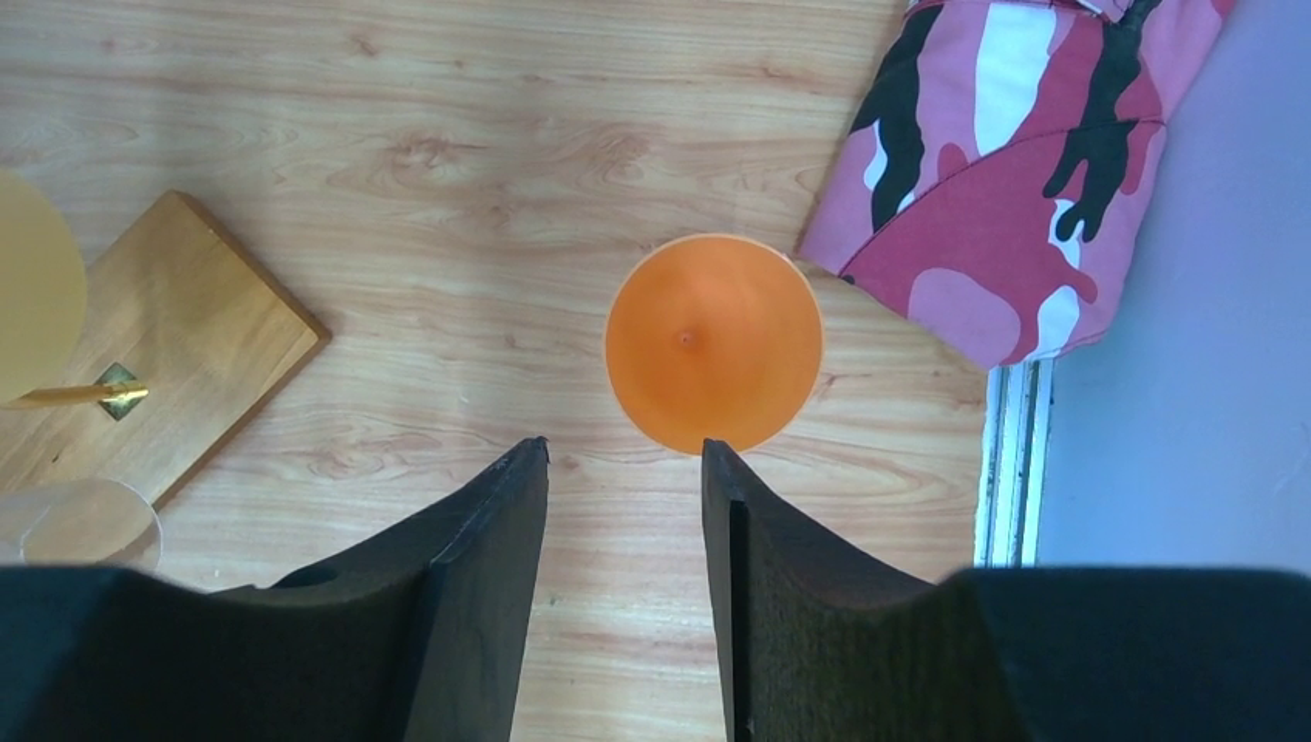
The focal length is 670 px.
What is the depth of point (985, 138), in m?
0.348
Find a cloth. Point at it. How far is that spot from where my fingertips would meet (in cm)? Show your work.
Where the fingertips would meet: at (622, 454), depth ≈ 14.9 cm
Cloth: at (976, 220), depth ≈ 35.6 cm
Forward = object depth − fingertip depth = 35.6 − 14.9 = 20.7 cm
Right of the fingertips ≈ 18.2 cm
Down from the fingertips ≈ -9.8 cm
Straight-line distance = √(forward² + right² + down²) = √(20.7² + 18.2² + (-9.8)²) = 29.3 cm
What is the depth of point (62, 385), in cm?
37.9
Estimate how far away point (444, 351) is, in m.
0.405
